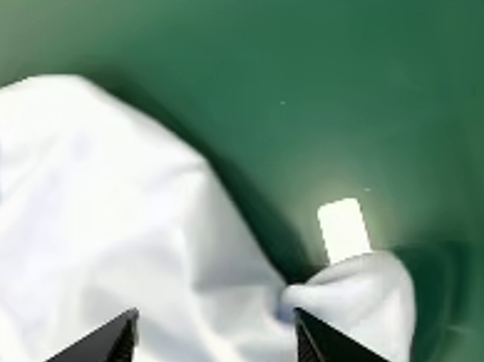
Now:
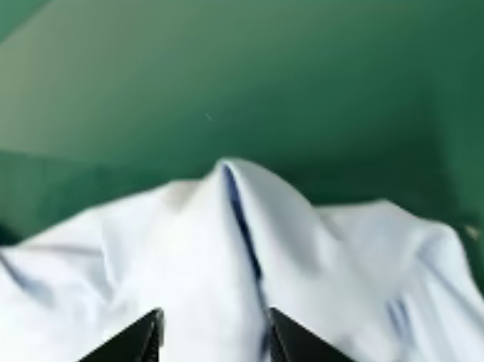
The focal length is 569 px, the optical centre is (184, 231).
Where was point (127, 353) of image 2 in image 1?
on the gripper
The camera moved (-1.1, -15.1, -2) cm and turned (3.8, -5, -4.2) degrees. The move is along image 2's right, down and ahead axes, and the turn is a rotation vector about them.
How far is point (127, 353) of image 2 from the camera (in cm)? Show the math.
Match in image 1: it moves with the camera, so can't triangulate
Depth by eye ≈ 13.4 cm
